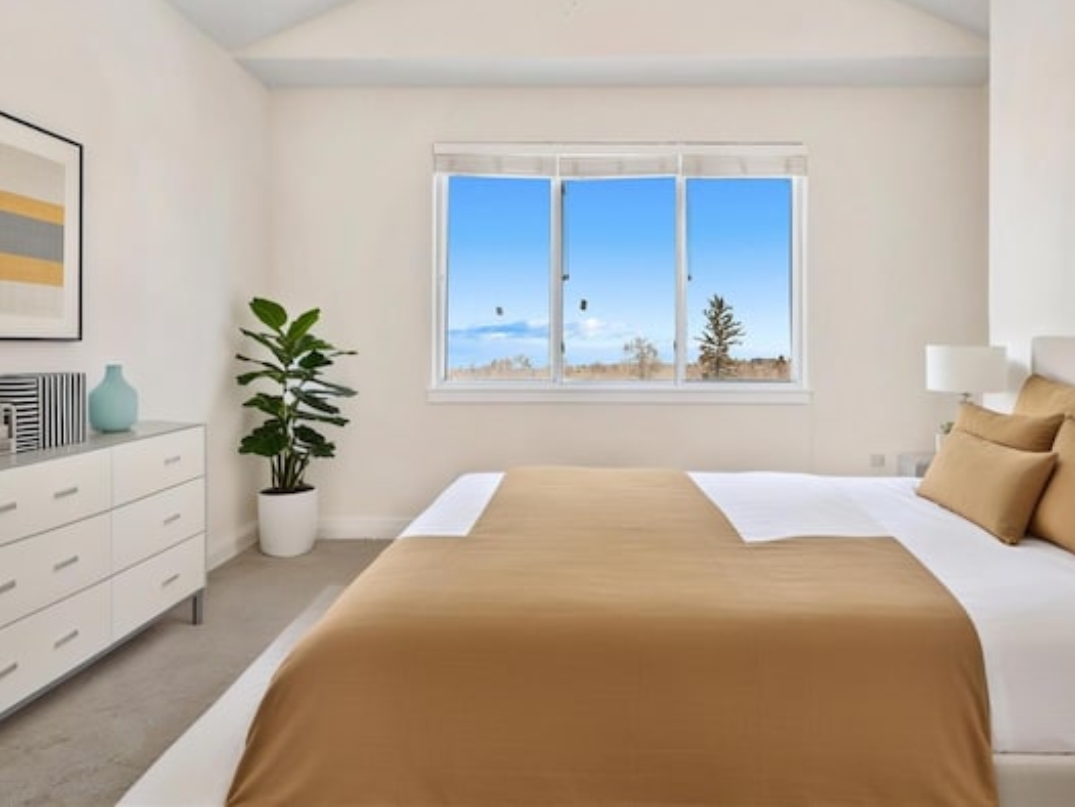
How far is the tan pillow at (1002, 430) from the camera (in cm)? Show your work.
Opposite edges: (954, 420), (1056, 434)
Real size ≈ 33.1 cm
Size in the image = √((1056 - 954)² + (434 - 420)²) = 103 px
Focal length ≈ 740 px
Depth = focal length · real size / size in the image = 740 · 33.1 / 103 = 237.8 cm
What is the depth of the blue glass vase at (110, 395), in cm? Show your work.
Opposite edges: (113, 364), (113, 433)
Real size ≈ 26.0 cm
Size in the image = 433 - 364 = 69 px
Depth = focal length · real size / size in the image = 740 · 26.0 / 69 = 278.8 cm
